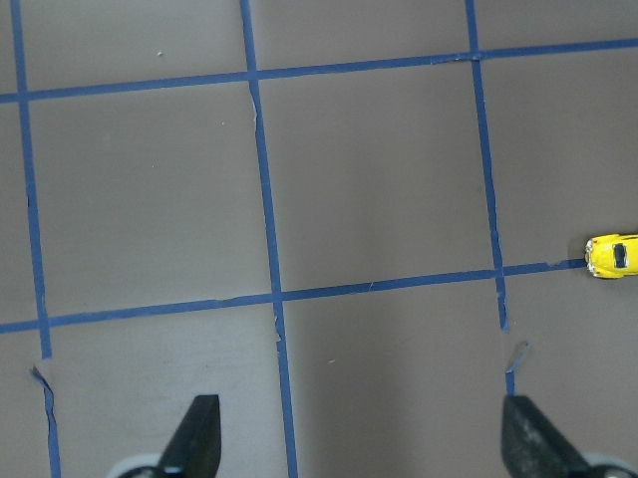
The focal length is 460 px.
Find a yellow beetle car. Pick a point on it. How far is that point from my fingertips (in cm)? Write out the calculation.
Where the fingertips would meet: at (357, 406), depth ≈ 16.0 cm
Yellow beetle car: at (612, 253), depth ≈ 48.0 cm
Forward = object depth − fingertip depth = 48.0 − 16.0 = 32.0 cm
Right of the fingertips ≈ 29.0 cm
Down from the fingertips ≈ -4.2 cm
Distance = √(forward² + right² + down²) = √(32.0² + 29.0² + (-4.2)²) = 43.4 cm
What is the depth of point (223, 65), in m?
0.491
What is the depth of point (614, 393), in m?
0.506
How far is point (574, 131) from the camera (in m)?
0.512
